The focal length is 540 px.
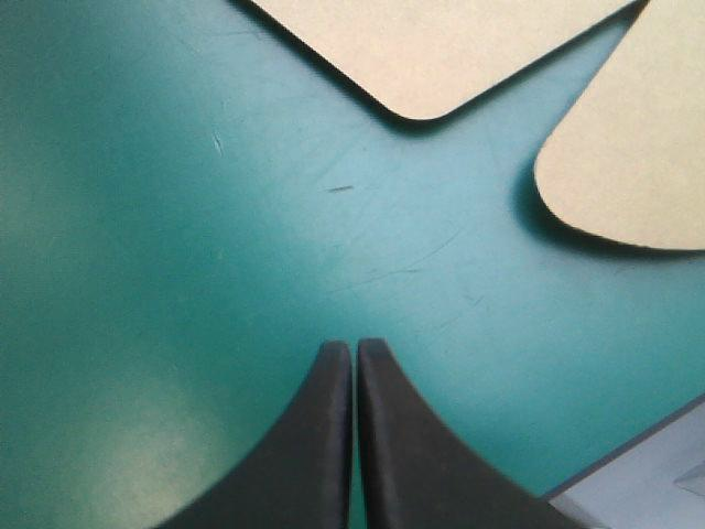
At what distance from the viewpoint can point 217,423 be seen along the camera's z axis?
20.0 cm

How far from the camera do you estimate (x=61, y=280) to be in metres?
0.212

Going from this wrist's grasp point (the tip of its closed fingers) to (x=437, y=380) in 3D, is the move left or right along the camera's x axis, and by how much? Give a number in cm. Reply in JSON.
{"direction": "right", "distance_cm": 3.1}

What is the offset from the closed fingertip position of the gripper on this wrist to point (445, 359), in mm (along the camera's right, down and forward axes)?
(34, 14, 82)

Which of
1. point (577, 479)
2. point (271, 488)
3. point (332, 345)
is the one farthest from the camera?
point (577, 479)

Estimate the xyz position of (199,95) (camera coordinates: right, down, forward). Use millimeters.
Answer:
(-61, -58, 224)

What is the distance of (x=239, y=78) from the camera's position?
224 mm

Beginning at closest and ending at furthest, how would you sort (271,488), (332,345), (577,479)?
(271,488)
(332,345)
(577,479)

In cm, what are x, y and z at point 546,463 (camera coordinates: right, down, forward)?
(7.0, 8.0, 19.5)

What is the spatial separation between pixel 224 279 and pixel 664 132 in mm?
178

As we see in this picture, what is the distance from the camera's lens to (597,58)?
220 millimetres

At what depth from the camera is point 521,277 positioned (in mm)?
206

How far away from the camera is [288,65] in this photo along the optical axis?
225 millimetres

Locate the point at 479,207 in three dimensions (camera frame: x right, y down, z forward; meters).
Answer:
(0.051, -0.011, 0.211)

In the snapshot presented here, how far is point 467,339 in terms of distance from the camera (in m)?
0.203

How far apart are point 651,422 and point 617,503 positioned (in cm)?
3.1

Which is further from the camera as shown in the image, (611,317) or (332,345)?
(611,317)

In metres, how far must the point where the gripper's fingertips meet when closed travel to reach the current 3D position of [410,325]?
0.087

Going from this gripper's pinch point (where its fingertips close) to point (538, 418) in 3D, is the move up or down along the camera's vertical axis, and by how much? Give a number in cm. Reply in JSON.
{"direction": "down", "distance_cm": 3.4}

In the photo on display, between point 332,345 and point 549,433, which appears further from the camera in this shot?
point 549,433

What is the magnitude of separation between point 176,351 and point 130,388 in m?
0.021

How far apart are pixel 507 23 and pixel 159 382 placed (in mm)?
196

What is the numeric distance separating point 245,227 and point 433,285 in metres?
0.076

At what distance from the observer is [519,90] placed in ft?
0.718

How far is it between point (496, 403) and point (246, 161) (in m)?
0.132

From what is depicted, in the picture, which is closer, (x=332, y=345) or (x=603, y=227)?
(x=332, y=345)

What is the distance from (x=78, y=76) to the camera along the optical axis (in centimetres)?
22.7
